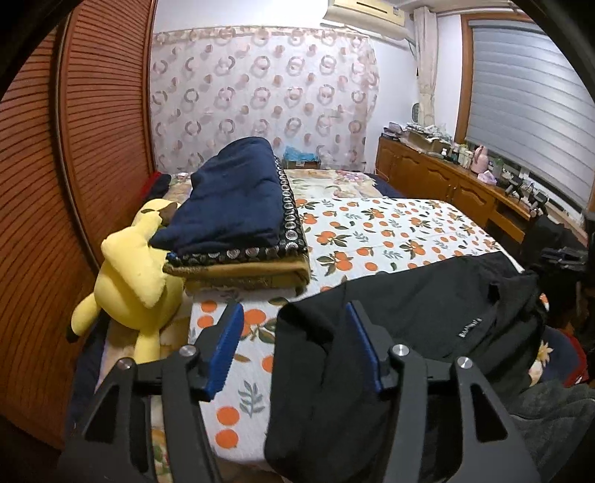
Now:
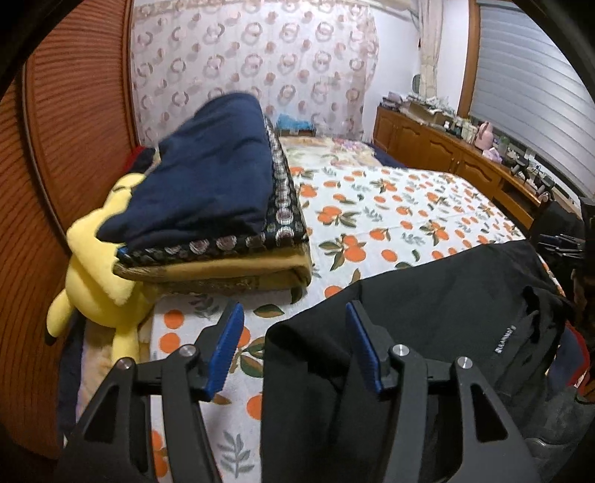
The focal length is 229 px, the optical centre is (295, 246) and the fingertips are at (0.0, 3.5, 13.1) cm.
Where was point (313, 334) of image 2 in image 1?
[311, 311]
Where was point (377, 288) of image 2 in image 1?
[358, 287]
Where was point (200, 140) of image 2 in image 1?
[225, 177]
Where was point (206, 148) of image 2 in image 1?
[231, 184]
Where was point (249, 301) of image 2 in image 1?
[264, 294]
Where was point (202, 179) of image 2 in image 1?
[230, 207]
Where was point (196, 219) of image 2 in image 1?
[230, 235]
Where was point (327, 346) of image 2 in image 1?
[321, 320]
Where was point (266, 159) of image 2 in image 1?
[278, 194]
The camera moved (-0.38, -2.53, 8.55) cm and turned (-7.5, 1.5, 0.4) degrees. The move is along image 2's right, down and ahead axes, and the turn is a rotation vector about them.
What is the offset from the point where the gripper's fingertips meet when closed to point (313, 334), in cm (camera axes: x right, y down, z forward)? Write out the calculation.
Same point in image 1: (311, 311)
Lens distortion: small
With the camera's turn undone = (311, 311) rotated by (7.5, -1.5, -0.4) degrees = (305, 279)
Shift in y = 279 − 334 = -55 px
Pixels from centre = 279 − 246 = 33 px
Depth = (focal length × move down − pixels from centre × move ahead) / shift = (229 × (-2.53) − 33 × 8.55) / (-55) = (-579.37 − 282.15) / (-55) = -861.52 / (-55) = 15.7 cm
Right of the camera ≈ 1.3 cm
Down from the camera ≈ 6.3 cm
Offset = (right, down, depth) − fingertips = (1.3, 6.3, 15.7) − (0.0, 3.5, 13.1) = (1.3, 2.8, 2.6) cm
Between the fingers? no
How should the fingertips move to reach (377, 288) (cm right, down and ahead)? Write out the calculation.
Same point in image 1: (358, 287)
Lens distortion: small
With the camera's turn undone = (358, 287) rotated by (7.5, -1.5, -0.4) degrees = (351, 256)
Shift in y = 256 − 288 = -32 px
Pixels from centre = 256 − 246 = 10 px
Depth = (focal length × move down − pixels from centre × move ahead) / shift = (229 × (-2.53) − 10 × 8.55) / (-32) = (-579.37 − 85.5) / (-32) = -664.87 / (-32) = 20.8 cm
Right of the camera ≈ 7.9 cm
Down from the camera ≈ 4.0 cm
Offset = (right, down, depth) − fingertips = (7.9, 4.0, 20.8) − (0.0, 3.5, 13.1) = (7.9, 0.5, 7.7) cm
Between the fingers? no
